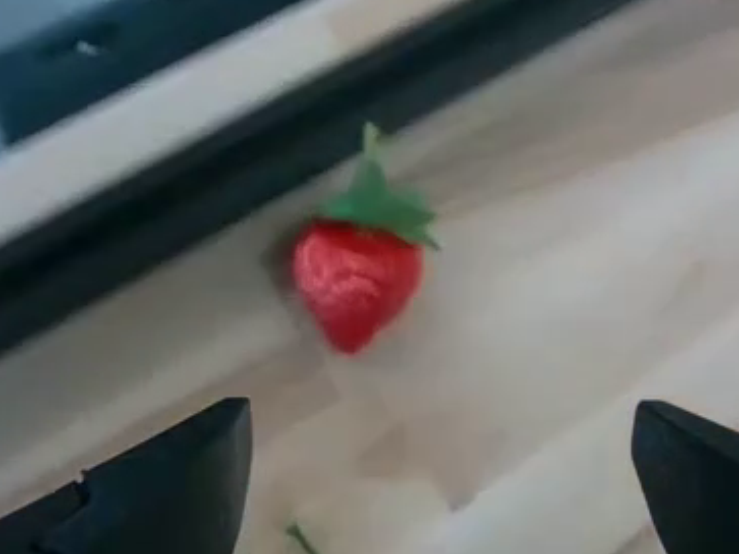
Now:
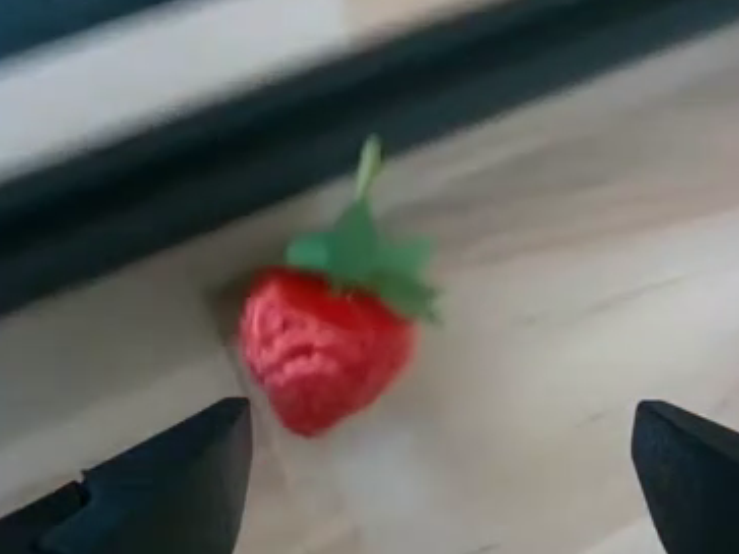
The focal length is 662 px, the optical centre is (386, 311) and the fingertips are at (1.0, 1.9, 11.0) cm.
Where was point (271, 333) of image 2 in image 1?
[318, 264]
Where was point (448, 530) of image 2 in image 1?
[471, 418]
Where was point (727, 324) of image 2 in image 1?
[667, 232]
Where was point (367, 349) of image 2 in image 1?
[389, 272]
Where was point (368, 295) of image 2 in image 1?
[385, 231]
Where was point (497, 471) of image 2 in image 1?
[504, 367]
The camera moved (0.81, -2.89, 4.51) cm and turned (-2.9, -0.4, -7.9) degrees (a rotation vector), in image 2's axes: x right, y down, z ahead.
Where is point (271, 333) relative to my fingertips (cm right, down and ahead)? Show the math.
Match in image 1: (318, 264)
Lens distortion: small
Corrected for the turn = (318, 264) rotated by (2.9, 0.4, 7.9) degrees = (332, 222)
Shift in y = 222 - 333 = -111 px
Pixels from centre = 222 - 311 = -89 px
Depth = (focal length × move down - pixels from centre × move ahead) / shift = (662 × (-2.89) - (-89) × 4.51) / (-111) = (-1913.18 - (-401.39)) / (-111) = -1511.79 / (-111) = 13.6 cm
Right of the camera = (x - centre x) × depth / focal length = (271 - 386) × 13.6 / 662 = -2.4 cm
Down from the camera = (y - centre y) × depth / focal length = (333 - 311) × 13.6 / 662 = 0.5 cm
From the fingertips = (right, down, depth) - fingertips = (-2.4, 0.5, 13.6) - (1.0, 1.9, 11.0) = (-3.4, -1.4, 2.6) cm
If I closed now, would that point be between the fingertips? no
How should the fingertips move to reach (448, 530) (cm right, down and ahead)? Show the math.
Match in image 1: (471, 418)
Lens distortion: small
Corrected for the turn = (471, 418) rotated by (2.9, 0.4, 7.9) degrees = (462, 395)
Shift in y = 395 - 530 = -135 px
Pixels from centre = 395 - 311 = 84 px
Depth = (focal length × move down - pixels from centre × move ahead) / shift = (662 × (-2.89) - 84 × 4.51) / (-135) = (-1913.18 - 378.84) / (-135) = -2292.02 / (-135) = 17.0 cm
Right of the camera = (x - centre x) × depth / focal length = (448 - 386) × 17.0 / 662 = 1.6 cm
Down from the camera = (y - centre y) × depth / focal length = (530 - 311) × 17.0 / 662 = 5.6 cm
From the fingertips = (right, down, depth) - fingertips = (1.6, 5.6, 17.0) - (1.0, 1.9, 11.0) = (0.6, 3.7, 6.0) cm
If I closed now, would that point be between the fingertips? no
